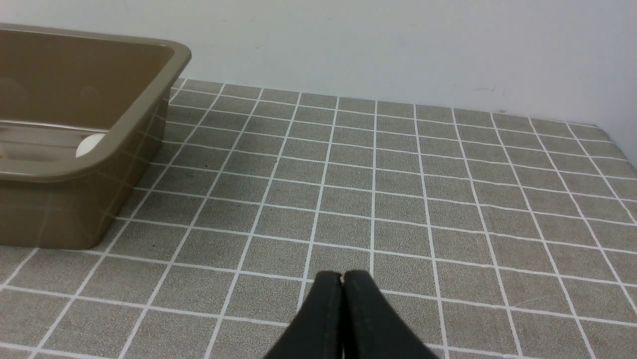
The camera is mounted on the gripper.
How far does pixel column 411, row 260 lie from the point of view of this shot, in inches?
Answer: 14.0
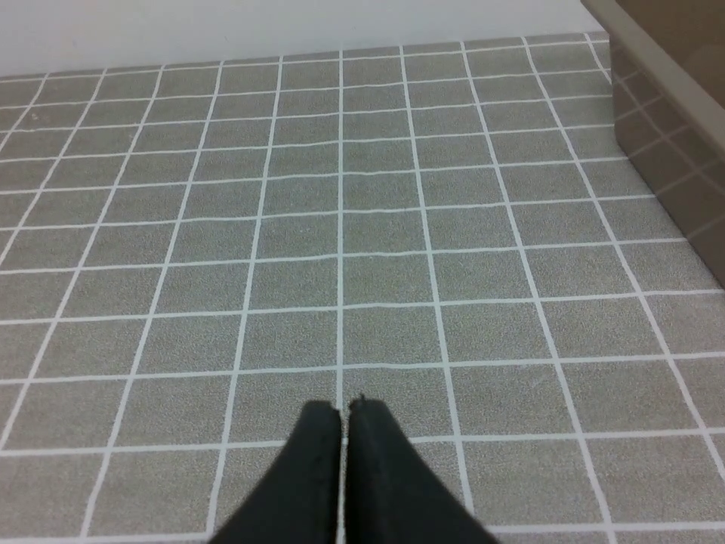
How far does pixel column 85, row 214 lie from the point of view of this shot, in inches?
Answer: 15.9
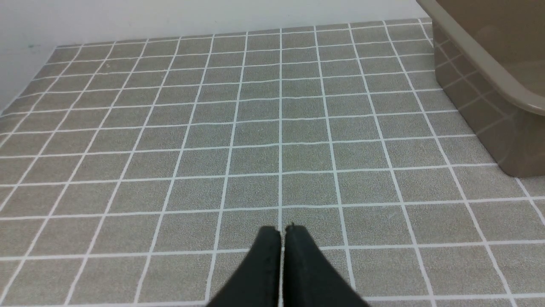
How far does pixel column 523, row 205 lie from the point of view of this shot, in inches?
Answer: 11.5
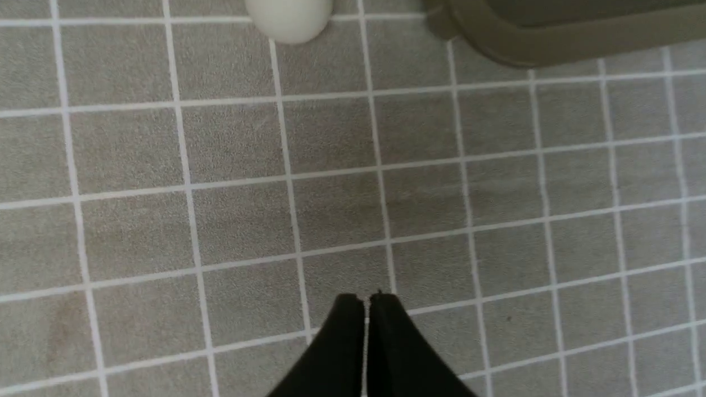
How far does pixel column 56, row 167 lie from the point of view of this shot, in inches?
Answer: 9.0
